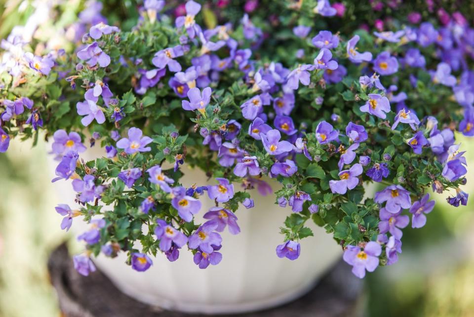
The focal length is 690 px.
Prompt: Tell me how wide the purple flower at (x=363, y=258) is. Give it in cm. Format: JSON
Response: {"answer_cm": 2.2}

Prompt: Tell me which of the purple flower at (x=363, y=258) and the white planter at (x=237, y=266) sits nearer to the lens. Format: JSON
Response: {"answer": "purple flower"}

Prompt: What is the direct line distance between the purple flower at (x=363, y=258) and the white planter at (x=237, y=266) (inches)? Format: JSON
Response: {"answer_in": 6.4}

